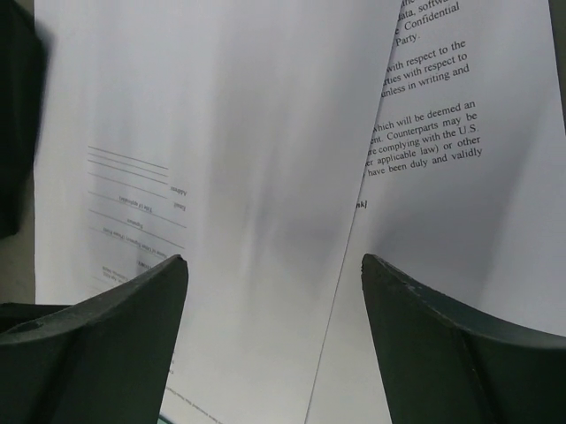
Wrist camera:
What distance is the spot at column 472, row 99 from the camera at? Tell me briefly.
Around 124 mm.

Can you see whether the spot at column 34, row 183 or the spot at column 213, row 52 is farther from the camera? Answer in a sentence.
I think the spot at column 34, row 183.

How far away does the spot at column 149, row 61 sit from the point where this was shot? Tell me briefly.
About 190 mm from the camera.

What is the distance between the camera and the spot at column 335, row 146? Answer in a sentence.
Its depth is about 151 mm.

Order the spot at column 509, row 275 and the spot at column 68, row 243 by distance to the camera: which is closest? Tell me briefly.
the spot at column 509, row 275

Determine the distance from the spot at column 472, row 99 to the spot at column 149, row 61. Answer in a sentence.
I'd say 163 mm.

